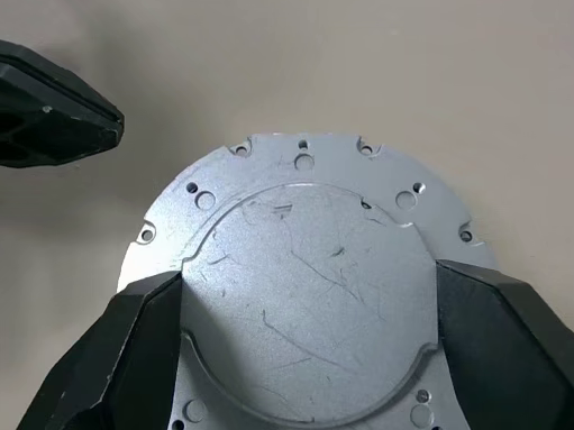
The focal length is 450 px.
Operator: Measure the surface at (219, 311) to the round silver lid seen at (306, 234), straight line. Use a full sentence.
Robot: The vector from the surface at (219, 311) to the round silver lid seen at (306, 234) has a length of 26mm.
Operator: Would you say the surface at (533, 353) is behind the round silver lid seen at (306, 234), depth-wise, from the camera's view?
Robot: No
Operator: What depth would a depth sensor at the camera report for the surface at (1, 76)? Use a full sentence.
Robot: Relative to the camera, the surface at (1, 76) sits at a depth of 102mm.
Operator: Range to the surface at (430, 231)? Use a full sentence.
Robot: The z-distance from the camera to the surface at (430, 231) is 101mm.
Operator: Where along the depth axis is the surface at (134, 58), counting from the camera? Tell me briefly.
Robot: The camera is separated from the surface at (134, 58) by 174mm.
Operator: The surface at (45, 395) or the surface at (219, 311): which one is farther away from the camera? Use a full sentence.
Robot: Depth comparison of the surface at (45, 395) and the surface at (219, 311): the farther is the surface at (219, 311).
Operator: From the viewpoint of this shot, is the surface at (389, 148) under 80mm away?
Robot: No
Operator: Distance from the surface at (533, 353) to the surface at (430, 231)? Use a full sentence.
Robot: Taking depth into account, the surface at (430, 231) and the surface at (533, 353) are 38mm apart.
